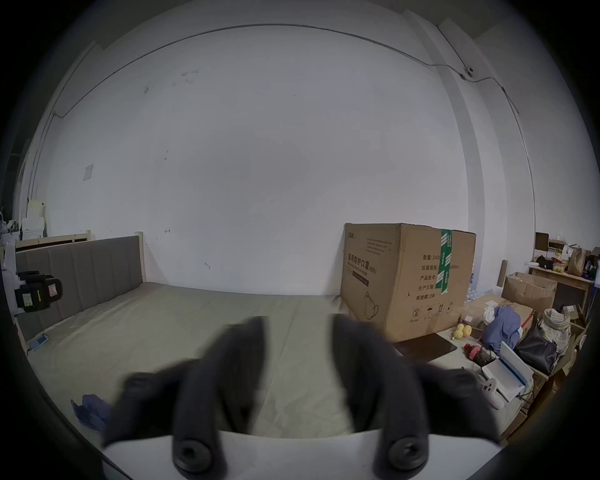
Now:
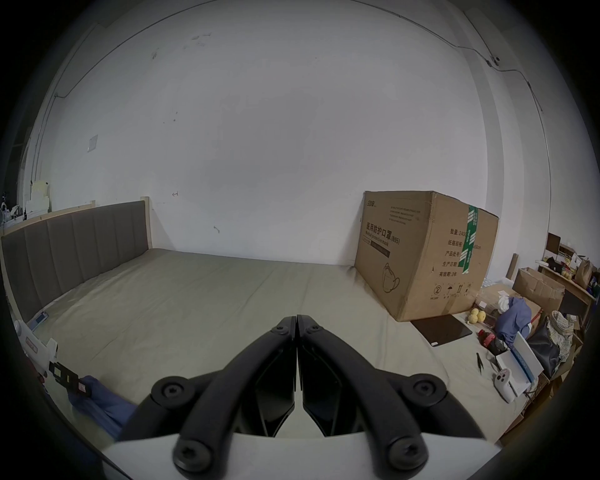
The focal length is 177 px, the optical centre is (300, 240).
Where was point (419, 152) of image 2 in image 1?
[396, 180]
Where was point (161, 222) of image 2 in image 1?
[154, 257]
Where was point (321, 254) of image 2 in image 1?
[307, 286]
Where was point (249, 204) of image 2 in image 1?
[236, 242]
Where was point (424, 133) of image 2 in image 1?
[400, 160]
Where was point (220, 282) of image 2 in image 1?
[212, 316]
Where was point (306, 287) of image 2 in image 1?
[292, 319]
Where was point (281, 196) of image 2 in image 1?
[266, 233]
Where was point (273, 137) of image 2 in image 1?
[257, 177]
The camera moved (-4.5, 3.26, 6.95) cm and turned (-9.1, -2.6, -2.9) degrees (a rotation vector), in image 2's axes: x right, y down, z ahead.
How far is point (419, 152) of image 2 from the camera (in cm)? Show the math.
In image 1: (396, 180)
Lens distortion: too large to triangulate
Depth by eye ≈ 96.0 cm
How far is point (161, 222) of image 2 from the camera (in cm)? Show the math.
In image 1: (154, 257)
Lens distortion: too large to triangulate
Depth by eye ≈ 102.9 cm
